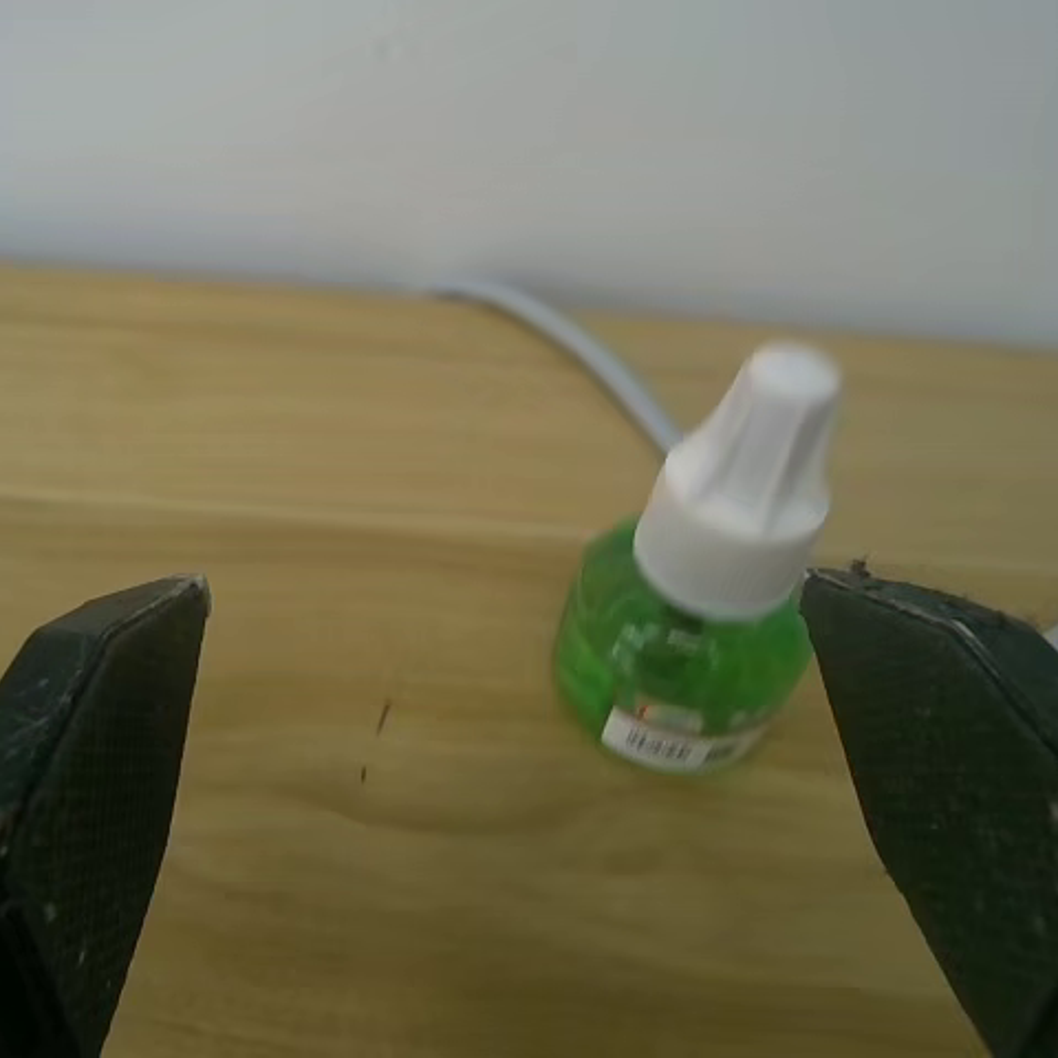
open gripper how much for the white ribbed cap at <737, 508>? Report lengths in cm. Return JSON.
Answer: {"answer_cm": 2.4}
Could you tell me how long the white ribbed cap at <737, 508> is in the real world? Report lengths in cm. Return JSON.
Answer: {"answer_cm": 4.3}
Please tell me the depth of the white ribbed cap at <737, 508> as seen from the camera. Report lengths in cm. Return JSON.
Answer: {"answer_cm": 12.8}
